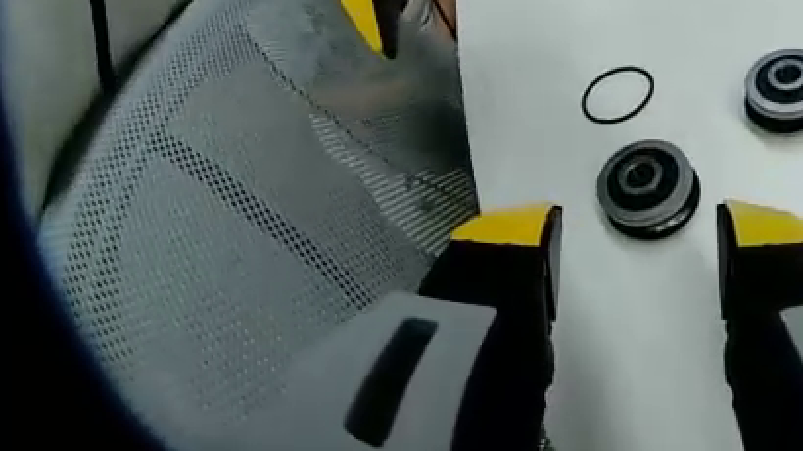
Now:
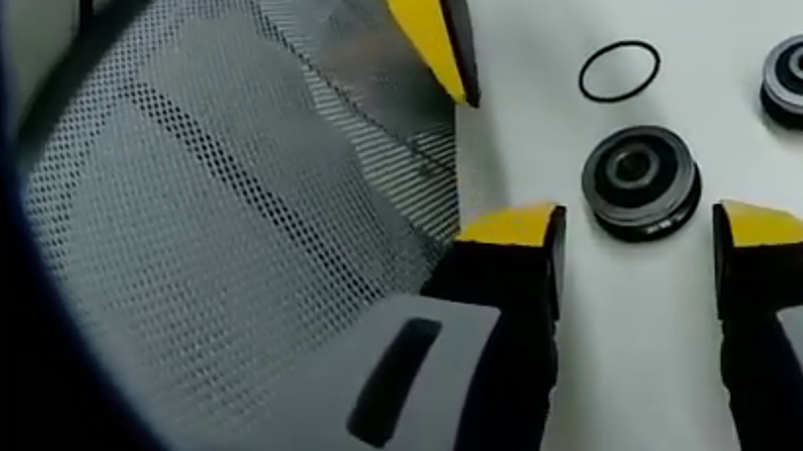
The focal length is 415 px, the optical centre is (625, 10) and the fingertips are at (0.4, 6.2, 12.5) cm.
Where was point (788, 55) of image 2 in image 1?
[766, 70]
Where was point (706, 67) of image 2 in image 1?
[694, 84]
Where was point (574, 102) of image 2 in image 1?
[579, 124]
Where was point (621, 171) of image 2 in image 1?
[631, 179]
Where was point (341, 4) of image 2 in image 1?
[326, 48]
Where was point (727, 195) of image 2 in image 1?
[730, 195]
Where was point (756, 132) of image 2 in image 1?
[743, 137]
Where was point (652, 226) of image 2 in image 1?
[659, 225]
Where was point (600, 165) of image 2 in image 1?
[612, 175]
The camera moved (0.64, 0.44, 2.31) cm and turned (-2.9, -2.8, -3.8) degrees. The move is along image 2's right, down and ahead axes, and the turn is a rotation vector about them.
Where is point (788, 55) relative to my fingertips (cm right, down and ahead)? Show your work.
Match in image 1: (766, 70)
Lens distortion: small
With the camera's turn undone = (766, 70) rotated by (2.9, 2.8, 3.8) degrees = (784, 60)
Shift in y = 60 - 55 = 5 px, too small to triangulate
Depth: about 16.0 cm
Right of the camera: about 6.7 cm
Down from the camera: about 1.9 cm
Offset = (right, down, depth) - fingertips = (6.7, 1.9, 16.0) - (0.4, 6.2, 12.5) = (6.3, -4.3, 3.5) cm
Between the fingers? no
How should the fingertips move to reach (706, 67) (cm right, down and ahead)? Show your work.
Match in image 1: (694, 84)
Lens distortion: small
With the camera's turn undone = (694, 84) rotated by (2.9, 2.8, 3.8) degrees = (710, 68)
Shift in x = 710 - 706 = 4 px, too small to triangulate
Depth: about 19.6 cm
Right of the camera = (x - centre x) * depth / focal length = (706 - 625) * 19.6 / 415 = 3.8 cm
Down from the camera = (y - centre y) * depth / focal length = (67 - 10) * 19.6 / 415 = 2.7 cm
Offset = (right, down, depth) - fingertips = (3.8, 2.7, 19.6) - (0.4, 6.2, 12.5) = (3.4, -3.5, 7.1) cm
Between the fingers? no
